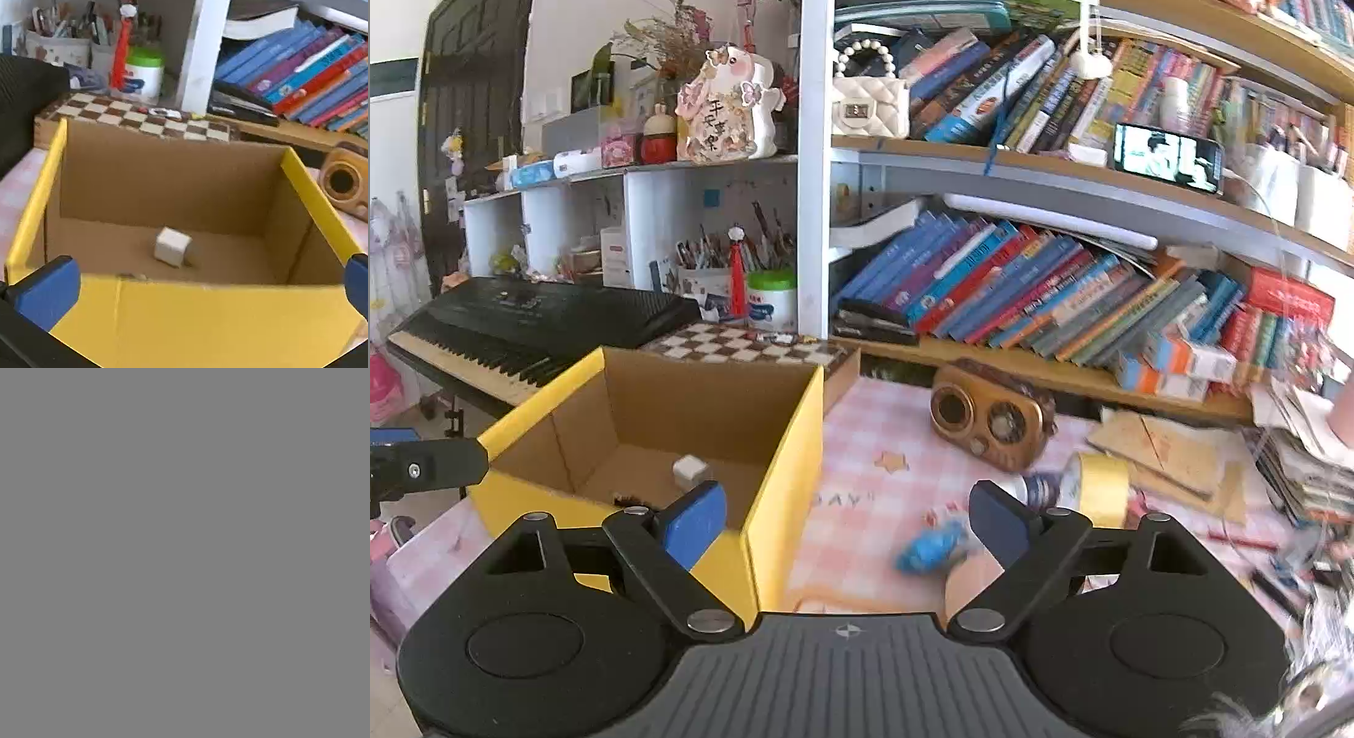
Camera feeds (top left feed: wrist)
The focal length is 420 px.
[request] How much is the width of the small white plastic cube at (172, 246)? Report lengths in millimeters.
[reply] The small white plastic cube at (172, 246) has a width of 33 mm.
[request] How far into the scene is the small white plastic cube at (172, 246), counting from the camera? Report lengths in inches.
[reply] From where the picture was taken, the small white plastic cube at (172, 246) is about 15.8 in away.
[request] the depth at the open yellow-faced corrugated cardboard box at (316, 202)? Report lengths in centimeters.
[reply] The open yellow-faced corrugated cardboard box at (316, 202) has a depth from the camera of 36.7 cm.
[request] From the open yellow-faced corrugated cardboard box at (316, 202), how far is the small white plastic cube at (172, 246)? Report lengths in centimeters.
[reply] The Euclidean distance from the open yellow-faced corrugated cardboard box at (316, 202) to the small white plastic cube at (172, 246) measures 14.5 cm.
